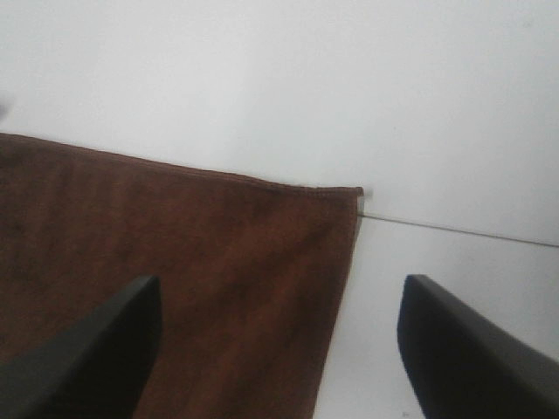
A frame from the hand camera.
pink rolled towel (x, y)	not in the image
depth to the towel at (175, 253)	239 millimetres
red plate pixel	red plate not found
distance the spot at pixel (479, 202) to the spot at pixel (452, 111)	50 millimetres
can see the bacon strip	no
